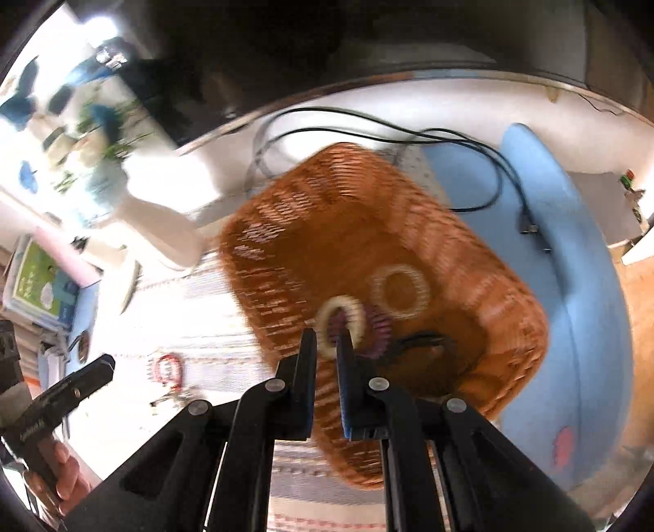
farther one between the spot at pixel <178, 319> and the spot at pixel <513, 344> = the spot at pixel <178, 319>
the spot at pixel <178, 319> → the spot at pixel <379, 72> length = 385 millimetres
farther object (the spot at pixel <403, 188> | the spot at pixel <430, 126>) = the spot at pixel <430, 126>
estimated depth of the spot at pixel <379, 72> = 139 millimetres
